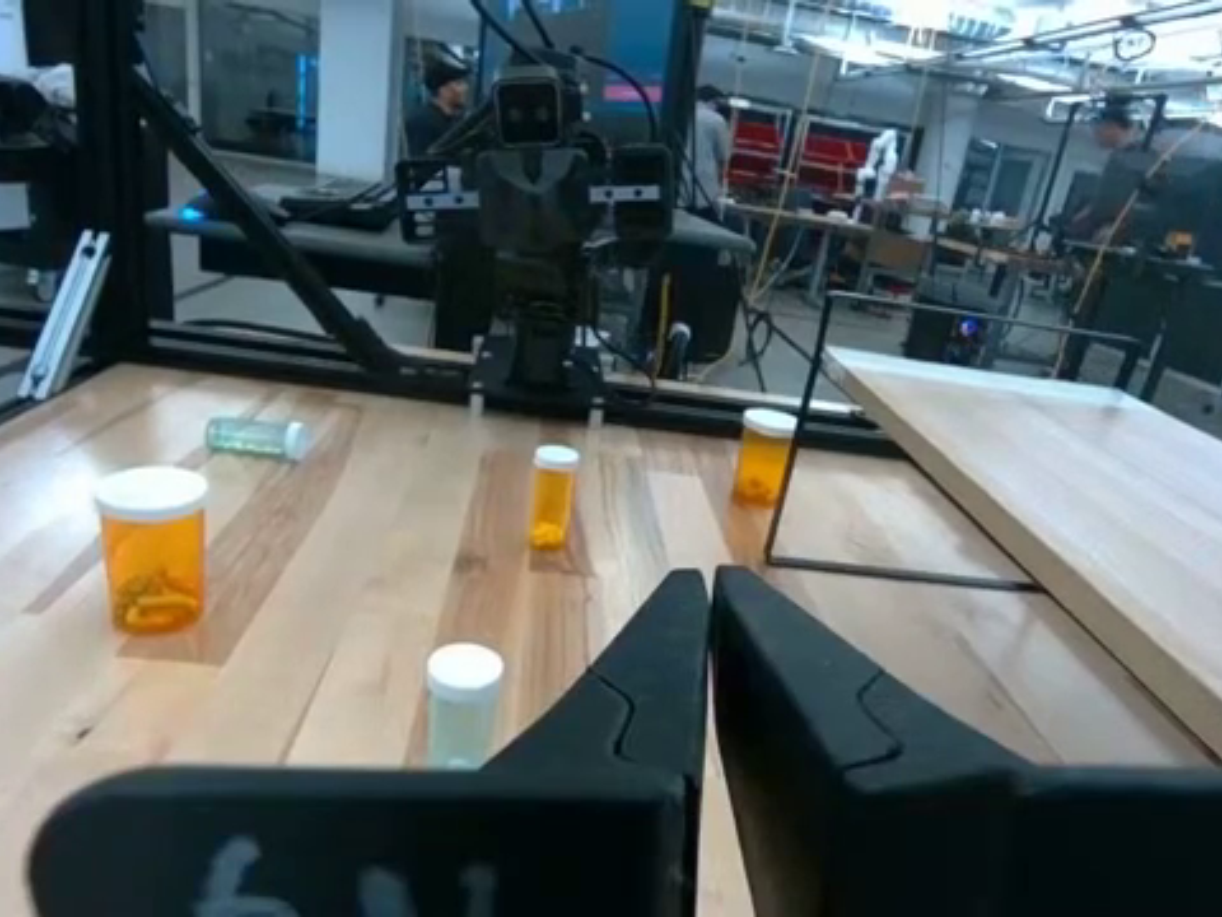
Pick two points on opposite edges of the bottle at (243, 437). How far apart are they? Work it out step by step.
True size ≈ 7.1 cm
Edge pixels: (206, 436), (306, 441)
Size in the image = √((306 − 206)² + (441 − 436)²) = 100 px
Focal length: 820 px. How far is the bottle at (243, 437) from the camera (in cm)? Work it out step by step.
Distance from the camera = focal length × true size / size in the image = 820 × 7.1 / 100 = 58.2 cm
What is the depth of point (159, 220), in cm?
70.4
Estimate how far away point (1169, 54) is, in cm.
430.8
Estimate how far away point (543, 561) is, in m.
0.50
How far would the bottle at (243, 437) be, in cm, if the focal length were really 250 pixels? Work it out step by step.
Distance from the camera = focal length × true size / size in the image = 250 × 7.1 / 100 = 17.8 cm
